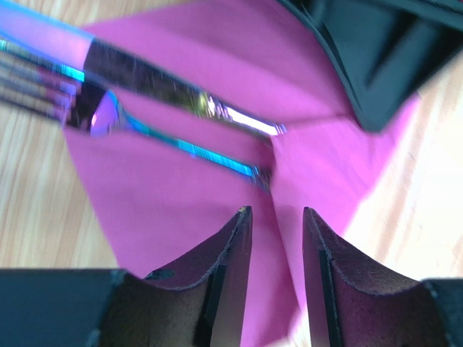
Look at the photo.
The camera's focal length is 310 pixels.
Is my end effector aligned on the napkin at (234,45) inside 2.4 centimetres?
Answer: nope
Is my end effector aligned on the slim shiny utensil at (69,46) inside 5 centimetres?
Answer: nope
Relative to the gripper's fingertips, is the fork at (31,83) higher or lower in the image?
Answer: The fork at (31,83) is higher in the image.
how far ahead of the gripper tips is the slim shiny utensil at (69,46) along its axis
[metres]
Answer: Counting only the direction the gripper points, the slim shiny utensil at (69,46) is ahead of the jaw tips by 0.066 metres.
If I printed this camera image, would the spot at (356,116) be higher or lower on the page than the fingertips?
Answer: The spot at (356,116) is higher in the camera image.
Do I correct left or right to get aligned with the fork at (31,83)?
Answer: Horizontally, the fork at (31,83) is offset from the gripper to the left.
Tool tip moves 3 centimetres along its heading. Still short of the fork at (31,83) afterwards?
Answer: yep
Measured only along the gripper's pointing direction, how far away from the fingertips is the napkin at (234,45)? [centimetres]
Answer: Moving straight along its axis, the tool tip reaches the level of the napkin at (234,45) after 8.3 centimetres.
